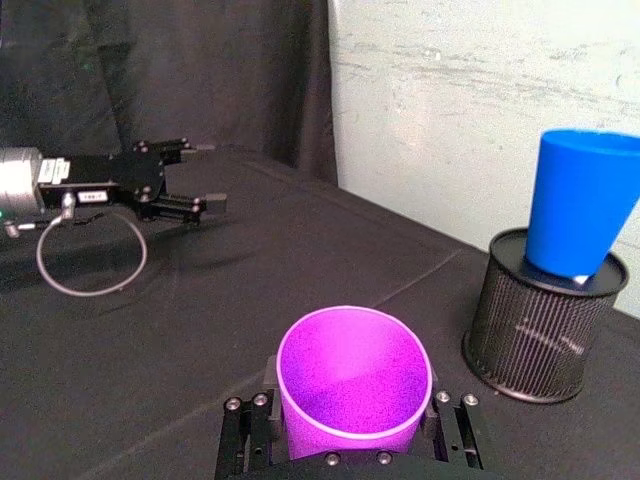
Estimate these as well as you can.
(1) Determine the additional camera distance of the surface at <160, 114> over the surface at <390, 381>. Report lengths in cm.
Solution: 62.8 cm
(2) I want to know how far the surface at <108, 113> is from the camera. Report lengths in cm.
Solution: 72.7 cm
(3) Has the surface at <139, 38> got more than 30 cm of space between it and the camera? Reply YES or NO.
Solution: YES
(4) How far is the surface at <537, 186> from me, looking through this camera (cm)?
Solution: 24.3 cm
